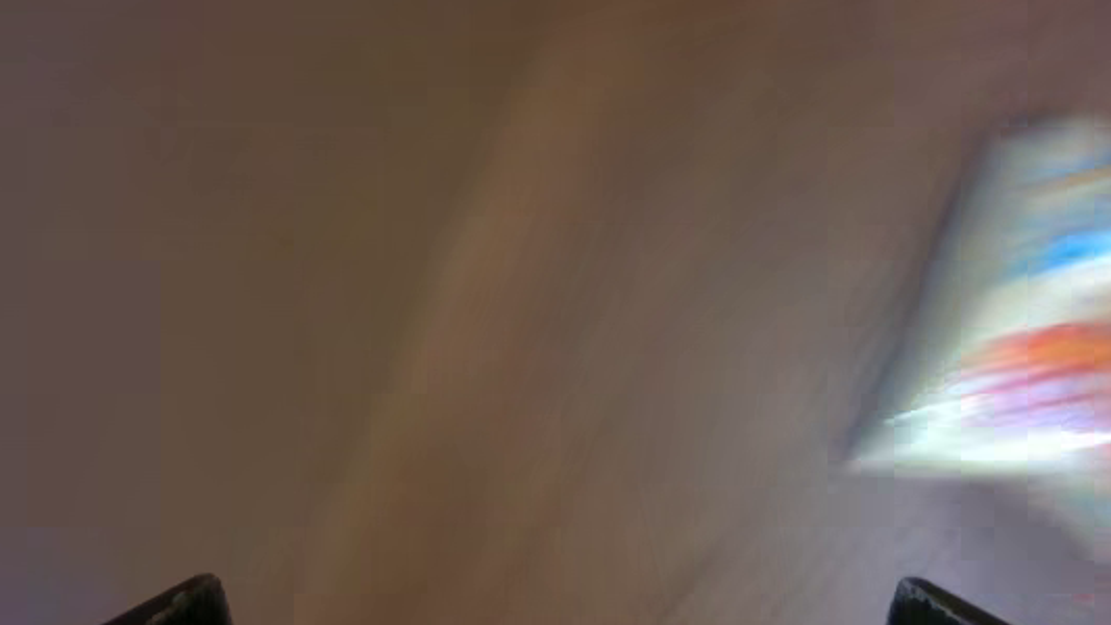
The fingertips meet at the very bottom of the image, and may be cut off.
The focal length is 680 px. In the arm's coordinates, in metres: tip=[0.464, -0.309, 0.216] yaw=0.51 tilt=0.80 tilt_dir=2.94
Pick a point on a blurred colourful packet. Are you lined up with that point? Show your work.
Blurred colourful packet: pixel (1082, 330)
Spot straight below the gripper: (895, 480)
Gap right in the image ≈ 0.061 m
Gap up in the image ≈ 0.056 m
Image right, in the arm's axes = (cos(yaw), sin(yaw)) = (cos(0.51), sin(0.51)) = (0.873, 0.488)
Image up, in the arm's axes = (-sin(yaw), cos(yaw)) = (-0.488, 0.873)
Move = gap right × image right + gap up × image up = 0.061 × (0.873, 0.488) + 0.056 × (-0.488, 0.873) = (0.026, 0.079) m
New position = tip + move = (0.464, -0.309) + (0.026, 0.079) = (0.490, -0.230) m
Distance to move = √(0.026² + 0.079²) = 0.083 m
Lined up (within 0.02 m)? 0.083 ≥ 0.02, so no
